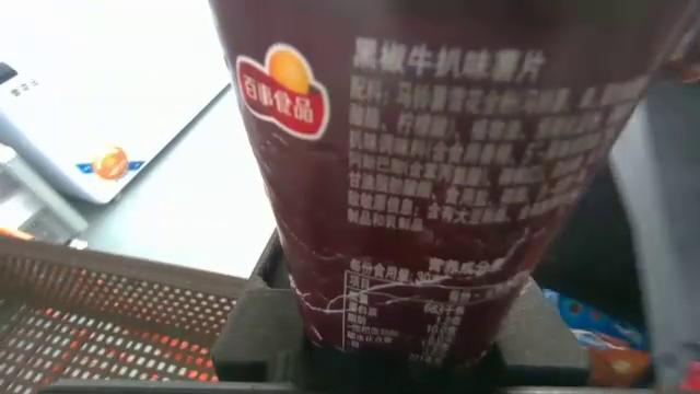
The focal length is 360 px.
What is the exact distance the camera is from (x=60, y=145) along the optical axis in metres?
1.12

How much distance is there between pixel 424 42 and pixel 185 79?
1743 millimetres

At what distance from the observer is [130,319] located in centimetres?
31.9

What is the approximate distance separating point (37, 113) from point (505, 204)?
1.41 meters

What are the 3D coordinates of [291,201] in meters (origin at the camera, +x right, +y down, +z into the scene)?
(-0.008, 0.000, 0.049)

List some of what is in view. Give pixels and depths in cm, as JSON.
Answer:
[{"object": "can", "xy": [438, 175], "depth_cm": 4.0}]

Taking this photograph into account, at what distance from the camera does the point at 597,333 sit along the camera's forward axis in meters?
0.47

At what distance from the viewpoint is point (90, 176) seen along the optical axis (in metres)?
1.22

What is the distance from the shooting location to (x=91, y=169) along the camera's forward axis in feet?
4.00

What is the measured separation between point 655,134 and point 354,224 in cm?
33.2

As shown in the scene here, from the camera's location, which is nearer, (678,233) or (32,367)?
(678,233)

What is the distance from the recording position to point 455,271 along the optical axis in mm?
50

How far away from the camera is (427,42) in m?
0.03

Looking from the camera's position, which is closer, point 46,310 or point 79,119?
point 46,310

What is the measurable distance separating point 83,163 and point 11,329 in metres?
1.07

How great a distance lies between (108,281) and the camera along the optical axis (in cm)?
29.4

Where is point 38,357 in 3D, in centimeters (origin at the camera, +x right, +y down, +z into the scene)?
(-28.2, 14.1, 31.7)

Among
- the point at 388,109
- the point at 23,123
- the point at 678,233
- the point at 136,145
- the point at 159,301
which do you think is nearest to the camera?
the point at 388,109
